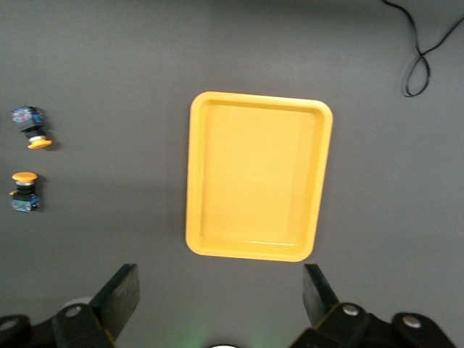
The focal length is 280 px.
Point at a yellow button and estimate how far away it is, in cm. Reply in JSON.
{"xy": [25, 177], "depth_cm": 56.3}
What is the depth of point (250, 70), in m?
0.529
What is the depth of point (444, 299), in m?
0.637
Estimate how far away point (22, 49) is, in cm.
53.0
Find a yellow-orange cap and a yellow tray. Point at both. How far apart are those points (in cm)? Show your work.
Yellow-orange cap: at (40, 143), depth ~ 54.4 cm
Yellow tray: at (258, 148), depth ~ 56.2 cm
Difference in the image plane ~ 42.7 cm
Depth difference = 56.2 - 54.4 = 1.8 cm
Straight-line distance = sqrt(difference in the image plane**2 + depth difference**2) = sqrt(42.7**2 + 1.8**2) = 42.7 cm
